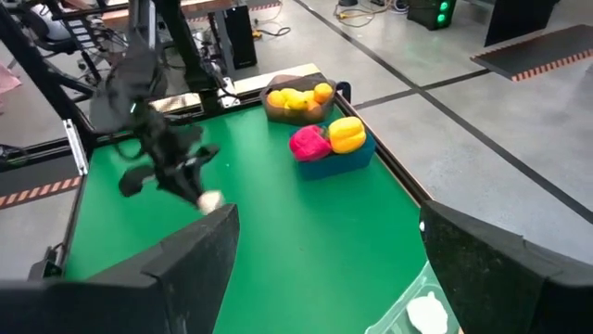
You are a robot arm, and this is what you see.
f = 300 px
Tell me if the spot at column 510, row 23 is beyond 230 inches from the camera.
no

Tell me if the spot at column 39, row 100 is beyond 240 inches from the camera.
no

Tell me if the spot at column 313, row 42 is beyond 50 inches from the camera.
yes

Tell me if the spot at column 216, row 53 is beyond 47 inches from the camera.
yes

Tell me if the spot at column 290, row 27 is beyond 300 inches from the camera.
no

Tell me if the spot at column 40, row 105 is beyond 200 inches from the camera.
no

